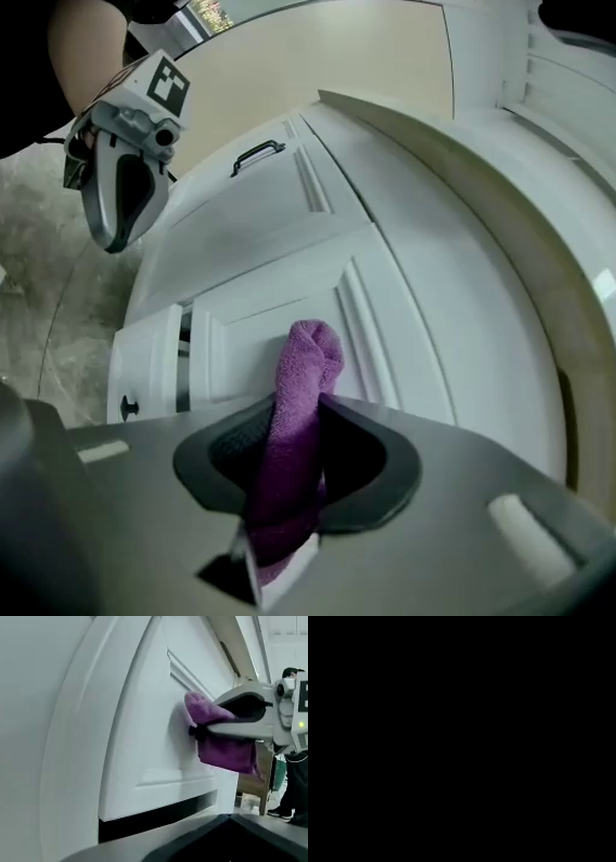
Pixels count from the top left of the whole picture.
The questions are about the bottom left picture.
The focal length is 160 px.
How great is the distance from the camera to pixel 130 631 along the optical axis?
0.498 feet

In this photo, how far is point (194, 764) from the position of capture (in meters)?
0.278

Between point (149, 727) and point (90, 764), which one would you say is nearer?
point (90, 764)

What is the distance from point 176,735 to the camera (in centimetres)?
22.9

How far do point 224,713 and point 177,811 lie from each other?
0.175 meters

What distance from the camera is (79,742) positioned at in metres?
0.140

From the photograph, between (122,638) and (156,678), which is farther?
(156,678)

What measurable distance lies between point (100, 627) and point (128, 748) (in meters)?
0.112

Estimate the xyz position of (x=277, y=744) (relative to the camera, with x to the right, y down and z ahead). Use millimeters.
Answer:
(146, 8, 160)

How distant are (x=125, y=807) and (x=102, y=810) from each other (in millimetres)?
25

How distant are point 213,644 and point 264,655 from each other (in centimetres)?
336.7

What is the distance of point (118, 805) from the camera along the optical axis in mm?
169

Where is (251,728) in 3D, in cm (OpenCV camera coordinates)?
(12.4, -1.4, 18.7)

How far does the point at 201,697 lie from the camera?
21.9cm

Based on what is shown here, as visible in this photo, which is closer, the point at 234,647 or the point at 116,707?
the point at 116,707

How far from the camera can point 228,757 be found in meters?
0.230

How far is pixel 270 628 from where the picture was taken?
6.532 feet

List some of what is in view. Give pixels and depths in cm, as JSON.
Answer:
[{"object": "cloth", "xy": [226, 755], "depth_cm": 23.0}]
